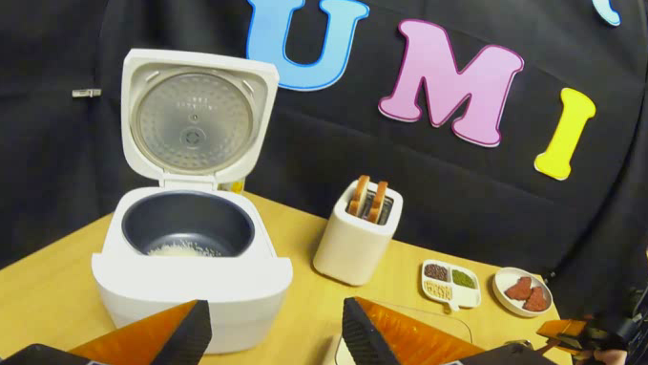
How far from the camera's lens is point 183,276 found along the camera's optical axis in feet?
0.91

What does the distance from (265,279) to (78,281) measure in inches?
14.50

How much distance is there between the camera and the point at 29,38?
1.433ft

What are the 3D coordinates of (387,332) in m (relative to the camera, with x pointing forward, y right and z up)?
(0.116, 0.030, -0.073)

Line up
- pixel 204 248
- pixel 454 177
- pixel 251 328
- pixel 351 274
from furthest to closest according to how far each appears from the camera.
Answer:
pixel 454 177 → pixel 351 274 → pixel 204 248 → pixel 251 328

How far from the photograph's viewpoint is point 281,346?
16.47 inches

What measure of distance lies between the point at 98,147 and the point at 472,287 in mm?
1215

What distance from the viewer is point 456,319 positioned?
554 millimetres

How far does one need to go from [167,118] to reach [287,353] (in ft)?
1.52

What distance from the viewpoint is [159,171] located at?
0.47 metres

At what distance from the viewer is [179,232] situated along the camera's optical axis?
1.658ft

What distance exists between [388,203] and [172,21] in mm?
829

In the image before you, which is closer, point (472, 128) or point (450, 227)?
point (472, 128)

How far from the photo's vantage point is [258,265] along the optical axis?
1.077ft

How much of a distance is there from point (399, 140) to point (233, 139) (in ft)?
1.52

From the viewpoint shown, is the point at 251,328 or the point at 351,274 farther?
the point at 351,274

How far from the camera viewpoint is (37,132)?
0.60 metres

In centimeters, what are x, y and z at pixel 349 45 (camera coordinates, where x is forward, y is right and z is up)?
(71.8, 7.9, 39.8)

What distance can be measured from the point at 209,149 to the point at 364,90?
0.45 m

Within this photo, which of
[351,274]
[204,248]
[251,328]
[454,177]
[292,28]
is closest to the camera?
[251,328]

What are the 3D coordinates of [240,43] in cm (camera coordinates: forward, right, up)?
(74.7, -22.0, 44.0)

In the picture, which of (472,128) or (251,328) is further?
(472,128)

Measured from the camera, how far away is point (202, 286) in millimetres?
276
